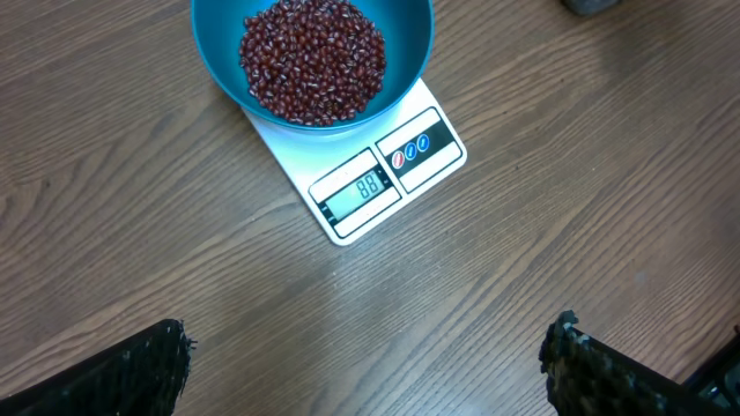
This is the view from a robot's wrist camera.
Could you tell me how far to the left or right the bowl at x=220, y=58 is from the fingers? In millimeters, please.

It's 111 mm to the left.

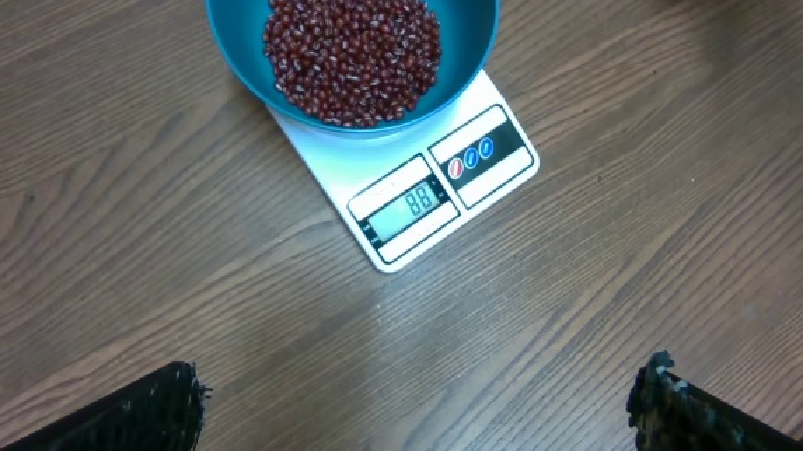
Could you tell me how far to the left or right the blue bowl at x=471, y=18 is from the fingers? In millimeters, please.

It's 31 mm to the right.

